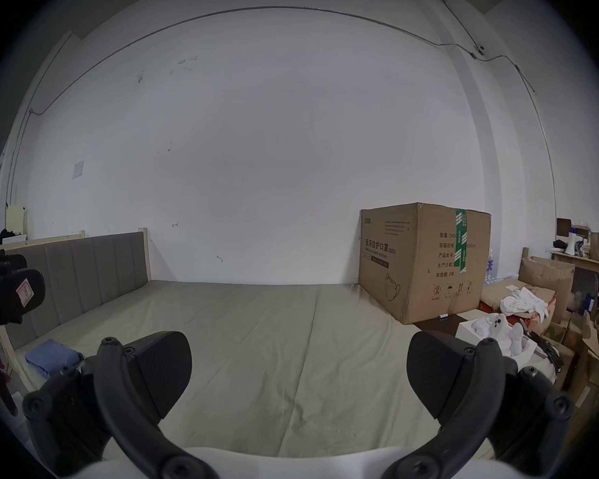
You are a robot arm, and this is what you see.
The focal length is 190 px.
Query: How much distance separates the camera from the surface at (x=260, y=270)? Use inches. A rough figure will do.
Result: 48 in
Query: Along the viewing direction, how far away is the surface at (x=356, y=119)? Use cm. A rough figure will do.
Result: 117 cm
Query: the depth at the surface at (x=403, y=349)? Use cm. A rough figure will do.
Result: 51 cm
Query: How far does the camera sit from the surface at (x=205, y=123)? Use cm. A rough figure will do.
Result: 111 cm
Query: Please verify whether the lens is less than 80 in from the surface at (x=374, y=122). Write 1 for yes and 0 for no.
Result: 1
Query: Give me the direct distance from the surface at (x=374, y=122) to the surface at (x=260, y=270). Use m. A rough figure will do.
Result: 1.31 m
